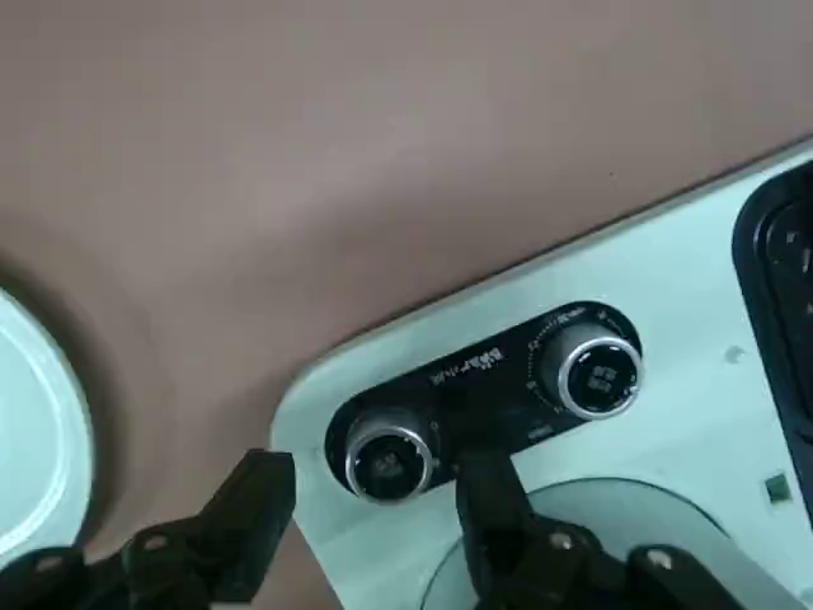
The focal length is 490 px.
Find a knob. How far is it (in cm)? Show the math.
Pixel: (591, 365)
Edge pixels: (549, 343), (632, 399)
Size in pixels = √((632 - 549)² + (399 - 343)²) = 100 px
Actual size ≈ 3.4 cm
Depth = focal length · actual size / size in pixels = 490 · 3.4 / 100 = 16.7 cm
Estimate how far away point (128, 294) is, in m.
0.236
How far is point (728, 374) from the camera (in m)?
0.193
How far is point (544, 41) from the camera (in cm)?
22.5
